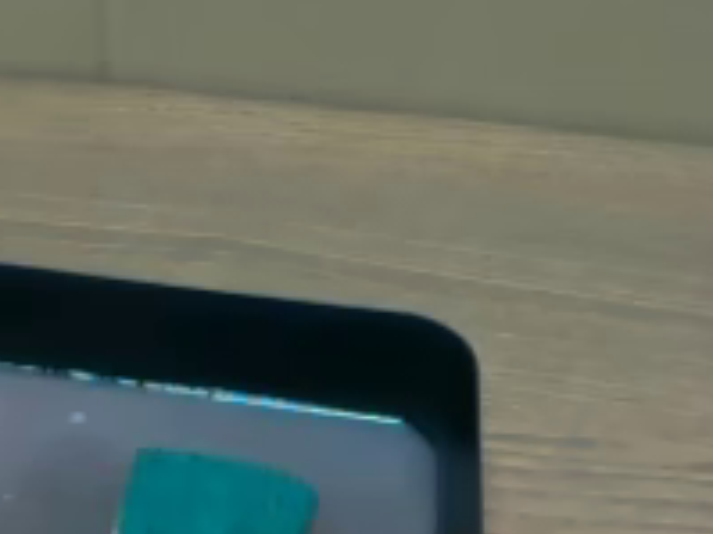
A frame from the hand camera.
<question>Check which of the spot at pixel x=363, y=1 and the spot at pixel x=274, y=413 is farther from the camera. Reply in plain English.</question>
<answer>The spot at pixel x=363, y=1 is further.</answer>
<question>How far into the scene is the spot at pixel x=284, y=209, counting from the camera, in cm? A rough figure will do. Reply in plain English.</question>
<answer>Around 53 cm.</answer>
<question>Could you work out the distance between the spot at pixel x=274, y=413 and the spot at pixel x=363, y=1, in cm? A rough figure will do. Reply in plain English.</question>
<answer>Roughly 27 cm.</answer>
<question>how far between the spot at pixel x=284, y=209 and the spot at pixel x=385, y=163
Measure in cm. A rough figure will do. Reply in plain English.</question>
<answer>About 7 cm.</answer>
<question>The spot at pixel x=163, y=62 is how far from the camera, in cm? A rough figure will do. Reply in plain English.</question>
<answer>Its depth is about 63 cm.</answer>
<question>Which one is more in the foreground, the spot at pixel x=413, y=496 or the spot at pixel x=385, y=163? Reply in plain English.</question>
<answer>Pretty sure it's the spot at pixel x=413, y=496.</answer>
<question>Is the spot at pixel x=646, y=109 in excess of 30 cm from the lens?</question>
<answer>yep</answer>
